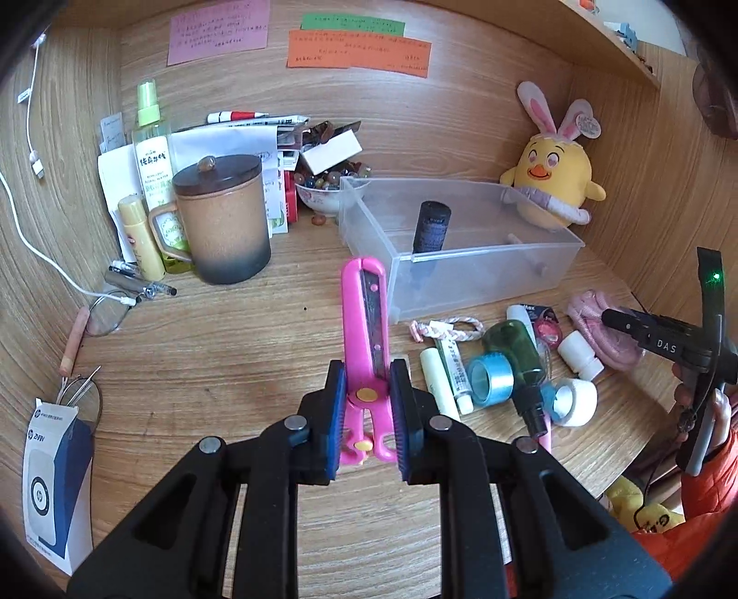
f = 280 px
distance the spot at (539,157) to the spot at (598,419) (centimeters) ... 40.9
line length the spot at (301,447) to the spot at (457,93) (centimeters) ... 50.3
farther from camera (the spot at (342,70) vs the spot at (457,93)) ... spot at (457,93)
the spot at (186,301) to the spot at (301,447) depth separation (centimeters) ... 17.6
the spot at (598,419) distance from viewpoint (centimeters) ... 17.9
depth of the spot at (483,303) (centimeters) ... 27.7
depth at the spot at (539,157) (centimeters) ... 37.5
